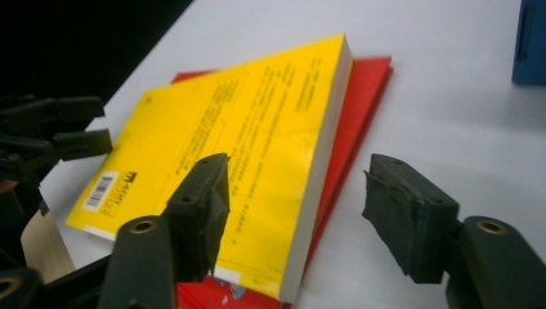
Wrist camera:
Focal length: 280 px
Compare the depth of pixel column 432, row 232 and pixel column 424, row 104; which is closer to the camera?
pixel column 432, row 232
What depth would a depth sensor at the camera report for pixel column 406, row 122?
14.7 centimetres
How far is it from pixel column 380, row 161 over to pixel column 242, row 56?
23.3 centimetres
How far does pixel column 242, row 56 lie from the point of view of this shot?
28.7 centimetres
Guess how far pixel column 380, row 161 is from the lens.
8.9 centimetres
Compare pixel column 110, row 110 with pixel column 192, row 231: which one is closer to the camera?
pixel column 192, row 231
